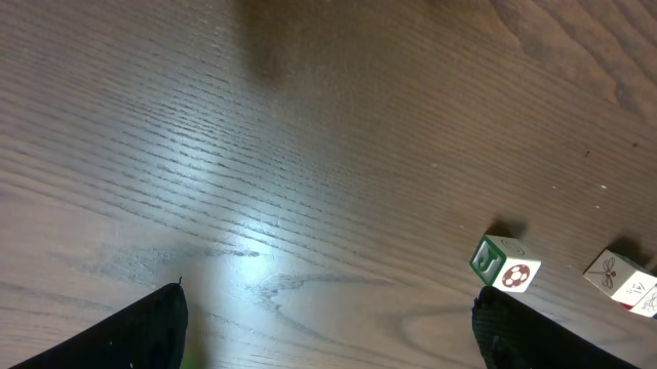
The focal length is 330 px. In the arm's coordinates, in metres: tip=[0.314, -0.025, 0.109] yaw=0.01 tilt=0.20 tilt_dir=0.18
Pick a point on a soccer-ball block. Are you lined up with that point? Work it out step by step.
Soccer-ball block: at (505, 264)
Where the gripper would land: (291, 160)
Error right in the picture ≈ 0.141 m
Error up in the picture ≈ -0.072 m
Picture right, in the arm's axes = (cos(yaw), sin(yaw)) = (cos(0.01), sin(0.01)) = (1.000, 0.010)
Picture up, in the arm's axes = (-sin(yaw), cos(yaw)) = (-0.010, 1.000)
Move = error right * picture right + error up * picture up = 0.141 * (1.000, 0.010) + (-0.072) * (-0.010, 1.000) = (0.142, -0.071) m
New position = tip + move = (0.314, -0.025) + (0.142, -0.071) = (0.456, -0.096) m
Length of the move = sqrt(0.142^2 + (-0.071)^2) = 0.159 m
Lined up (within 0.02 m)? 0.159 >= 0.02, so no
